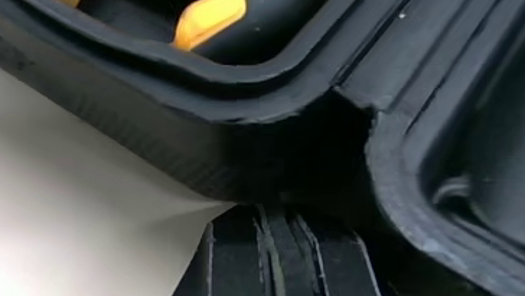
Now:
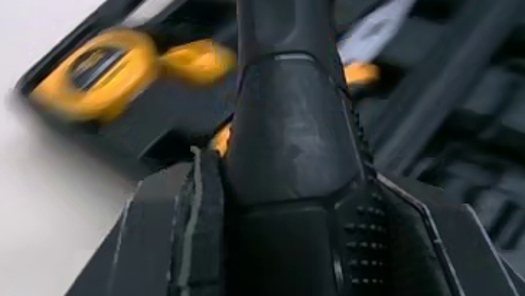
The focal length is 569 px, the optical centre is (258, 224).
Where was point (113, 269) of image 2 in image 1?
on the gripper
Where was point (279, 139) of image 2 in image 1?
moved
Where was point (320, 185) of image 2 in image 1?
moved
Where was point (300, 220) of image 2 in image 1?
moved
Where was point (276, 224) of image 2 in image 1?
moved
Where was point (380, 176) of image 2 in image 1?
on the gripper
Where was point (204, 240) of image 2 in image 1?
on the gripper
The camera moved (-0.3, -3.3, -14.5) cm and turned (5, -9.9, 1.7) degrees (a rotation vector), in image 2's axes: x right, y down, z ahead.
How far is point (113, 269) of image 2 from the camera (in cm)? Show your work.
Same point in image 1: it moves with the camera, so can't triangulate
Estimated depth ≈ 6.3 cm
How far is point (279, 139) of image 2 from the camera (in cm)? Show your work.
Same point in image 1: it moved, so can't triangulate
Estimated depth ≈ 8.3 cm
